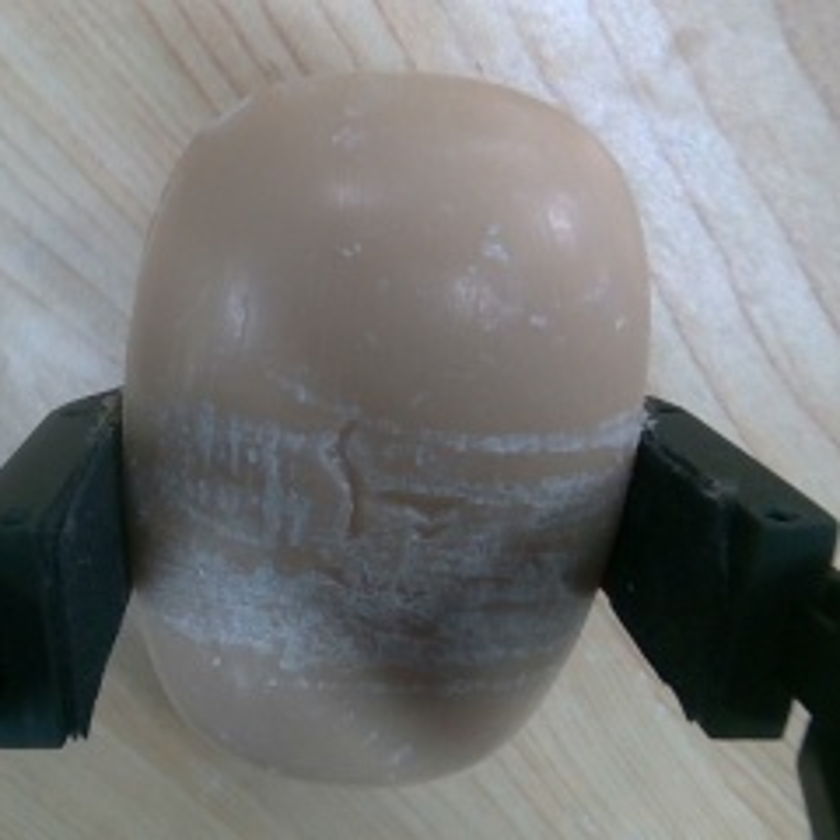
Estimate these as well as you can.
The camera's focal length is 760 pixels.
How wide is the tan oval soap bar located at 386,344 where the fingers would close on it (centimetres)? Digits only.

5.6

